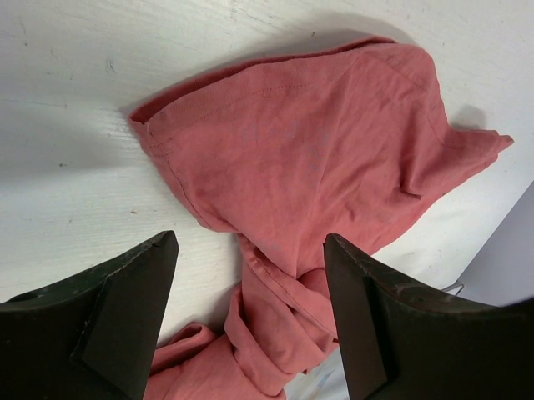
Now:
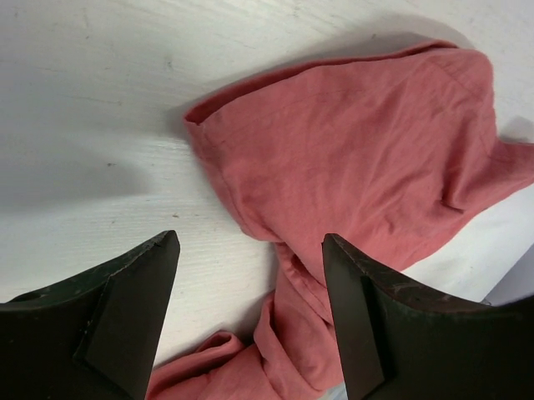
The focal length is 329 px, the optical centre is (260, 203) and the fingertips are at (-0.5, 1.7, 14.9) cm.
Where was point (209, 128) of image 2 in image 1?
[154, 127]
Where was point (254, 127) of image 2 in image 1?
[201, 123]
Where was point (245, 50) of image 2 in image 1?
[186, 51]
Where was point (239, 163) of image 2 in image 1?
[190, 159]
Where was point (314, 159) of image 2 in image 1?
[265, 152]
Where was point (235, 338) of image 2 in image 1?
[206, 329]
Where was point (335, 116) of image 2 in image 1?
[281, 110]
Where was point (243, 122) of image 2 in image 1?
[189, 120]
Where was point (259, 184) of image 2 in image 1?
[211, 178]
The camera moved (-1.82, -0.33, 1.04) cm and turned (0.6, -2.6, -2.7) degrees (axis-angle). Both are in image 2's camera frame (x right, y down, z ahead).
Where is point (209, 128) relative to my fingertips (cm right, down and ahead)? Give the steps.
Match in image 1: (154, 127)
Lens distortion: small
Without the rotation = (154, 127) rotated by (-0.6, 2.6, 2.7) degrees = (174, 127)
Disparity in x = 174 - 209 = -35 px
Pixels from centre = 174 - 260 = -86 px
Depth = (focal length * move right - pixels from centre * move ahead) / disparity = (329 * (-1.82) - (-86) * 1.04) / (-35) = (-598.78 - (-89.44)) / (-35) = -509.34 / (-35) = 14.6 cm
Right of the camera = (x - centre x) * depth / focal length = (209 - 260) * 14.6 / 329 = -2.3 cm
Down from the camera = (y - centre y) * depth / focal length = (128 - 203) * 14.6 / 329 = -3.3 cm
Offset = (right, down, depth) - fingertips = (-2.3, -3.3, 14.6) - (-0.5, 1.7, 14.9) = (-1.8, -5.0, -0.3) cm
Between the fingers? no
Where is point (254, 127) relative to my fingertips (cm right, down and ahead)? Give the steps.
Match in image 1: (201, 123)
Lens distortion: small
Without the rotation = (201, 123) rotated by (-0.6, 2.6, 2.7) degrees = (220, 125)
Disparity in x = 220 - 254 = -34 px
Pixels from centre = 220 - 260 = -40 px
Depth = (focal length * move right - pixels from centre * move ahead) / disparity = (329 * (-1.82) - (-40) * 1.04) / (-34) = (-598.78 - (-41.6)) / (-34) = -557.18 / (-34) = 16.4 cm
Right of the camera = (x - centre x) * depth / focal length = (254 - 260) * 16.4 / 329 = -0.3 cm
Down from the camera = (y - centre y) * depth / focal length = (127 - 203) * 16.4 / 329 = -3.8 cm
Offset = (right, down, depth) - fingertips = (-0.3, -3.8, 16.4) - (-0.5, 1.7, 14.9) = (0.2, -5.5, 1.5) cm
Between the fingers? no
